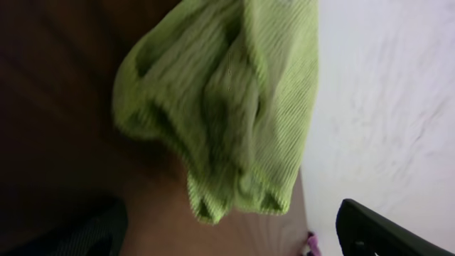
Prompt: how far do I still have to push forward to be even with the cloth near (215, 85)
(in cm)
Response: 1.5

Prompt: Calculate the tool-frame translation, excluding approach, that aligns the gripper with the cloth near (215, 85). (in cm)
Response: left 0.4 and up 4.8

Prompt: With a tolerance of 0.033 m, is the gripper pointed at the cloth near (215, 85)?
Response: Nope.

